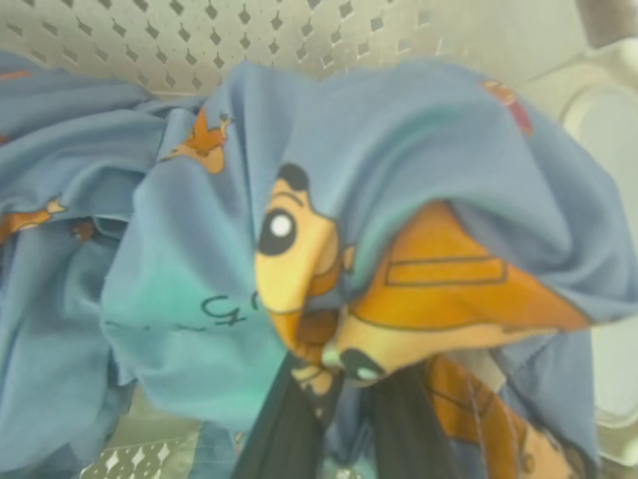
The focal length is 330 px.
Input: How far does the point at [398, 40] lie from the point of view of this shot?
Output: 7.7 in.
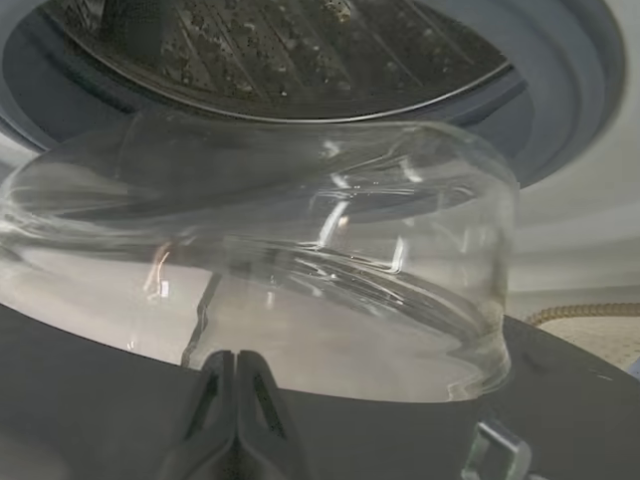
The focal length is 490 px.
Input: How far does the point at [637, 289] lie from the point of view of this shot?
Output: 19.2 in.
